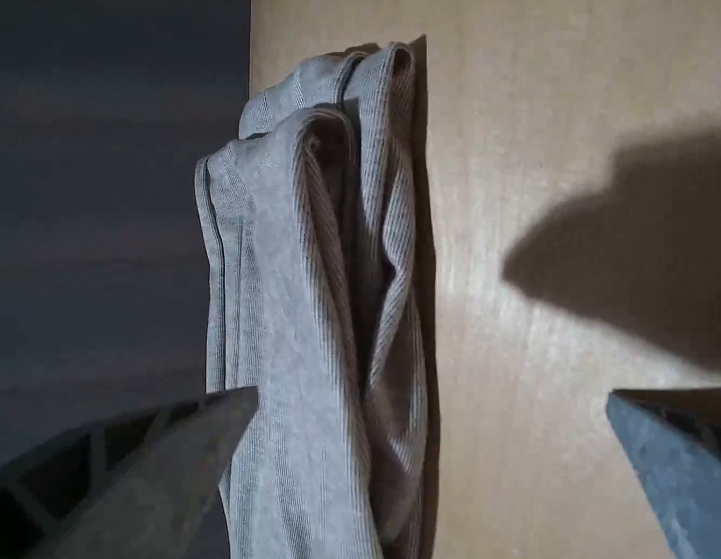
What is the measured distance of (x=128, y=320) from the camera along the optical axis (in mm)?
958

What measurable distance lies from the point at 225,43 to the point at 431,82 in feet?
2.579

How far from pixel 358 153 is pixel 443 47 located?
0.046m

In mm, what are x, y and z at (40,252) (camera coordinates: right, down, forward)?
(-525, -41, 858)

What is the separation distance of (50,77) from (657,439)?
92.4 cm

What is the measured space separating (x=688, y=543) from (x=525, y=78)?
0.369 feet

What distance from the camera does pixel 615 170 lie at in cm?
10.8

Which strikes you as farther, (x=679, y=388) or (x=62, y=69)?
(x=62, y=69)

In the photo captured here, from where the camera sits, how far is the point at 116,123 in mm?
831

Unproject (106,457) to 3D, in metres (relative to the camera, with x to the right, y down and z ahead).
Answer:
(-0.038, 0.026, 0.079)

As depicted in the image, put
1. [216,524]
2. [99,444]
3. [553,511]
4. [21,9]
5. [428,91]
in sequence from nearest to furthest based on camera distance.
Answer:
1. [99,444]
2. [553,511]
3. [428,91]
4. [21,9]
5. [216,524]

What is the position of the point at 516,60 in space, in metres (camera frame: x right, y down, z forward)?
(0.041, -0.059, 0.134)

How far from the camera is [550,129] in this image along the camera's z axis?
125 millimetres

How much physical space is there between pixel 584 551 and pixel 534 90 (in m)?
0.123

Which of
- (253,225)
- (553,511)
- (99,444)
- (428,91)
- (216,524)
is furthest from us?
(216,524)

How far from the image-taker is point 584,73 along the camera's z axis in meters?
0.113

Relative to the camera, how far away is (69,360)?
941 millimetres

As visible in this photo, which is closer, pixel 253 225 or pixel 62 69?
pixel 253 225

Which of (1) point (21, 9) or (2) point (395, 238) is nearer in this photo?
(2) point (395, 238)

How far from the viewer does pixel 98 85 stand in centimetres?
80.2

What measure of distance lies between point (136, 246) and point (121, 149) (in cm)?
16.6

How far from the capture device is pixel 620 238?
109 millimetres

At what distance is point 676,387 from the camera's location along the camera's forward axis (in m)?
0.099
